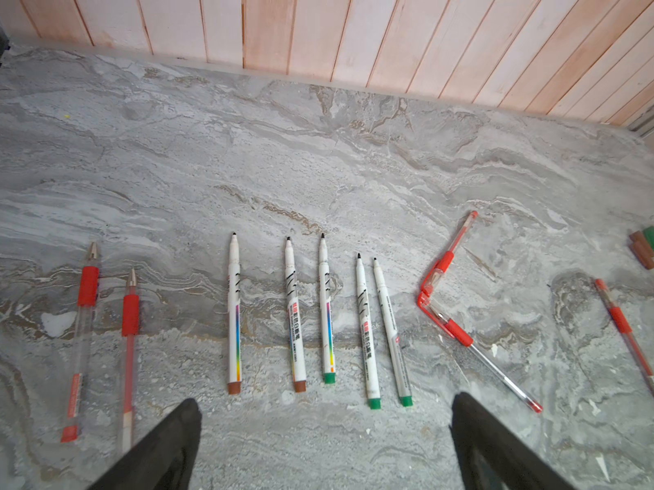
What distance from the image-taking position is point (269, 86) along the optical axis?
38.3 centimetres

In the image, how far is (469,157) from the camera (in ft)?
1.393

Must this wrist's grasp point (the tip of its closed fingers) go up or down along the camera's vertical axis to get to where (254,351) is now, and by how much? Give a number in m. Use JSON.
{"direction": "down", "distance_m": 0.030}

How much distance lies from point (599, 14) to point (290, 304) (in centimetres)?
64.8

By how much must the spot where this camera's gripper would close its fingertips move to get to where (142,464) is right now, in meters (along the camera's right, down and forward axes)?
(-0.043, -0.004, -0.028)

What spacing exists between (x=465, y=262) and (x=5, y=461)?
0.412m

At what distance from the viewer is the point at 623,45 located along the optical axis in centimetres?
50.6

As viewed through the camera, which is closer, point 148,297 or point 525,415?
point 148,297

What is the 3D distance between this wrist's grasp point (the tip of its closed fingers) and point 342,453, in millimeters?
153

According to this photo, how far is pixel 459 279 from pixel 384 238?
0.096m

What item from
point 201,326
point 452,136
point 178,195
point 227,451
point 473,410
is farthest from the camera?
point 452,136

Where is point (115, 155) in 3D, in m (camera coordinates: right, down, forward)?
(-0.213, -0.084, 0.277)

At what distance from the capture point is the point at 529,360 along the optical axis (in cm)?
29.0

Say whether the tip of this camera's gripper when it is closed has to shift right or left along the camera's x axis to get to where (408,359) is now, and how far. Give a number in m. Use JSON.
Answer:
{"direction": "right", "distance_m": 0.078}

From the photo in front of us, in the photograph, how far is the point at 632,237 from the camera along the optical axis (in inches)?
17.11

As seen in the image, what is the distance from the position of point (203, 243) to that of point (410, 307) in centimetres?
21.3

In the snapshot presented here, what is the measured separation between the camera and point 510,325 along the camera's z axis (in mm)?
304

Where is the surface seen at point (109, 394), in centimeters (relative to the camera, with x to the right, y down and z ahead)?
(-15.4, 9.9, 19.1)

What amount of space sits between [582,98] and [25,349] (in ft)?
3.009

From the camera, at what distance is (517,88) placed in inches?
21.18

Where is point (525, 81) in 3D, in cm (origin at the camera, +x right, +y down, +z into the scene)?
(37.5, -28.7, 53.0)

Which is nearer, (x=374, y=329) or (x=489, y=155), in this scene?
(x=374, y=329)

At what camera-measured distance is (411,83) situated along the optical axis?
48.9 centimetres

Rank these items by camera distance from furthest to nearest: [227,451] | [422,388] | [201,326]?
1. [422,388]
2. [201,326]
3. [227,451]

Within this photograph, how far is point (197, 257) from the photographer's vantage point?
0.822ft

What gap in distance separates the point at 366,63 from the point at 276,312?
0.400 meters

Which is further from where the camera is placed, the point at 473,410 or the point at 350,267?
the point at 350,267
